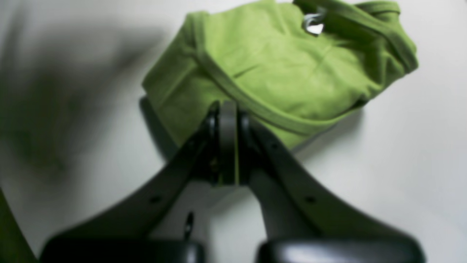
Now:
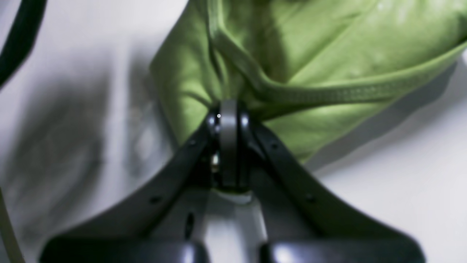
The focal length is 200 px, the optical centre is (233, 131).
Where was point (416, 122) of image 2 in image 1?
[323, 152]
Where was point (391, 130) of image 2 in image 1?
[309, 155]
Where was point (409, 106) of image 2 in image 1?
[321, 142]
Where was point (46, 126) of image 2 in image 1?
[52, 125]
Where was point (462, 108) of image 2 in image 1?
[347, 146]
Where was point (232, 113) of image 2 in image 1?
moved
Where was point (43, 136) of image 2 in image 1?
[50, 134]
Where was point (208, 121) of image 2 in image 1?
on the gripper
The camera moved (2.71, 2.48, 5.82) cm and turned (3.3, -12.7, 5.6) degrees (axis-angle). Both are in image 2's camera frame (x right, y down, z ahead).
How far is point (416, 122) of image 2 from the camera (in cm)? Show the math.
Match in image 1: (323, 152)
Lens distortion: small
With the camera's turn undone = (323, 152) rotated by (-3.3, 12.7, -5.6) degrees = (387, 155)
Shift in y = 155 - 122 = 33 px
Pixels from centre = 155 - 131 = 24 px
Depth = (focal length * move down - pixels from centre * move ahead) / shift = (200 * 2.48 - 24 * 5.82) / 33 = (496 - 139.68) / 33 = 356.32 / 33 = 10.8 cm
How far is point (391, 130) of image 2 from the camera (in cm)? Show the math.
Match in image 1: (309, 155)
Lens distortion: small
With the camera's turn undone = (309, 155) rotated by (-3.3, 12.7, -5.6) degrees = (369, 160)
Shift in y = 160 - 130 = 30 px
Pixels from centre = 160 - 131 = 29 px
Depth = (focal length * move down - pixels from centre * move ahead) / shift = (200 * 2.48 - 29 * 5.82) / 30 = (496 - 168.78) / 30 = 327.22 / 30 = 10.9 cm
